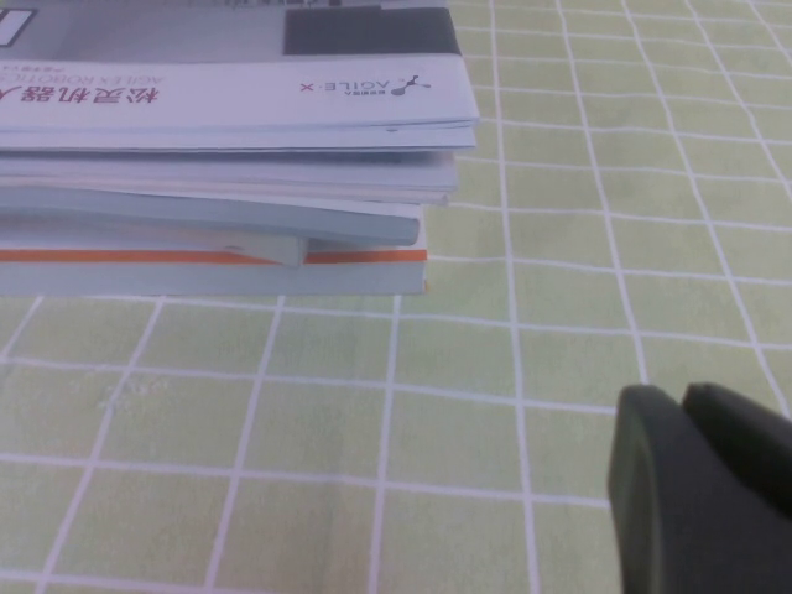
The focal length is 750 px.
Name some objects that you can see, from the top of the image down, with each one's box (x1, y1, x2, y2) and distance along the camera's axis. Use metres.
white paper booklet: [0, 0, 479, 150]; 0.308 m
white paper booklet: [0, 127, 476, 153]; 0.281 m
white paper booklet: [0, 152, 458, 204]; 0.285 m

